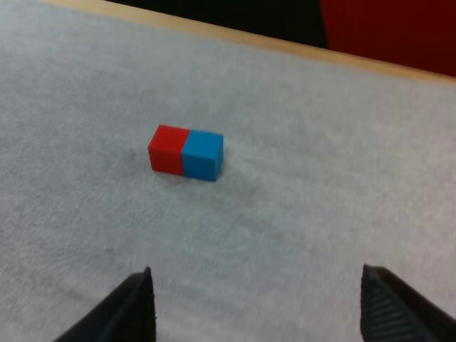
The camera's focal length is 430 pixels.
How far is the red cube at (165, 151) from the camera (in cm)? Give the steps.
True size ≈ 5.4 cm
Endpoints: (163, 171), (170, 126)
Size in the image = √((170 − 163)² + (171 − 126)²) = 46 px
Depth = focal length × true size / size in the image = 430 × 5.4 / 46 = 50.5 cm
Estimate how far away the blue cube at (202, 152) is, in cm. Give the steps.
True size ≈ 5.5 cm
Endpoints: (198, 178), (206, 132)
Size in the image = √((206 − 198)² + (178 − 132)²) = 47 px
Depth = focal length × true size / size in the image = 430 × 5.5 / 47 = 50.3 cm
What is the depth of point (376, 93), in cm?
62.3
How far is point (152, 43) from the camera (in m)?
0.70
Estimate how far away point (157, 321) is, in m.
0.41
